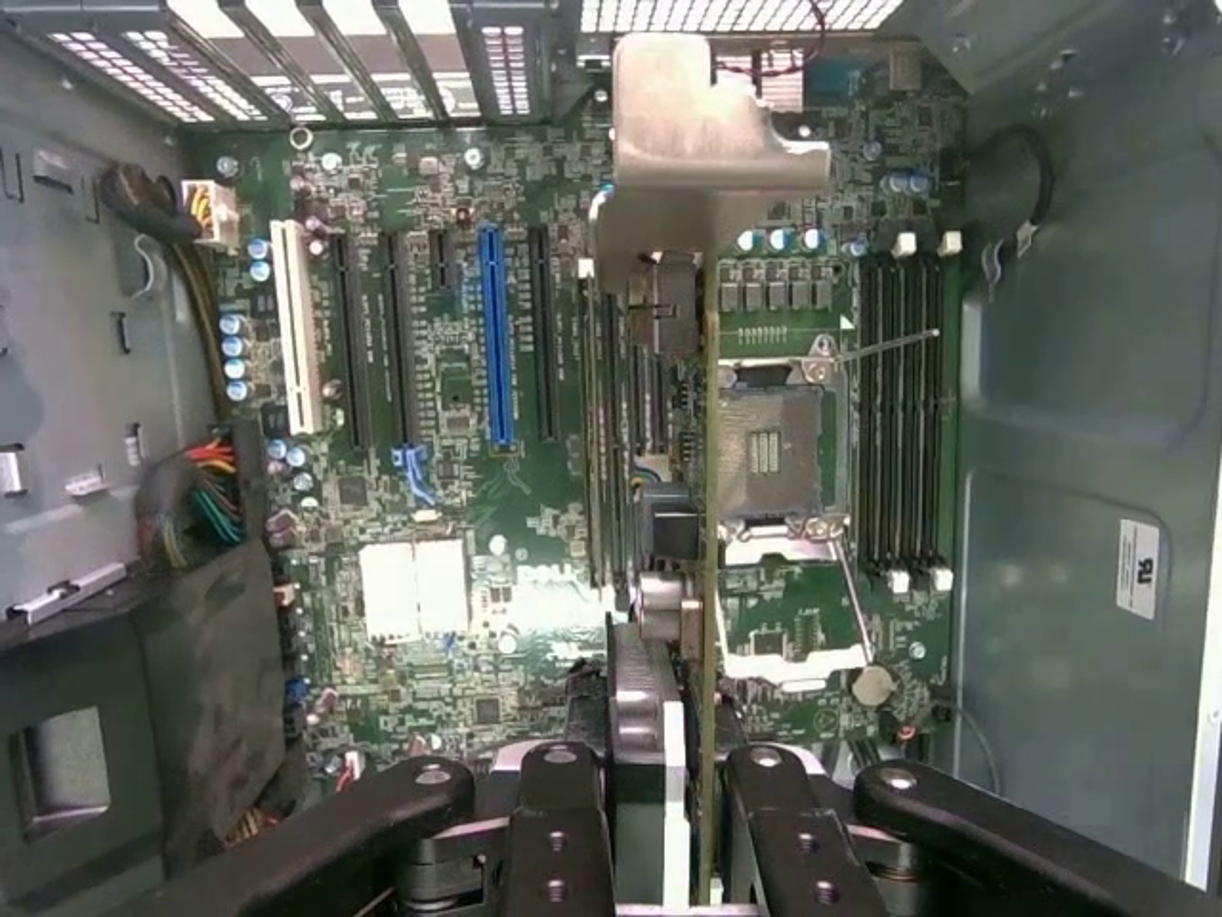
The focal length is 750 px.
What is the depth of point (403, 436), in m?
0.319
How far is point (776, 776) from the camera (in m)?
0.102
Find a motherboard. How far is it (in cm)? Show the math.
Position in the image: (451, 526)
Edges: (269, 460), (956, 384)
Apparent size = sqrt((956 - 269)**2 + (460 - 384)**2) = 691 px
Actual size ~ 30.3 cm
Distance from the camera = focal length * actual size / apparent size = 750 * 30.3 / 691 = 32.9 cm
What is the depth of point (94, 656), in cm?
20.4
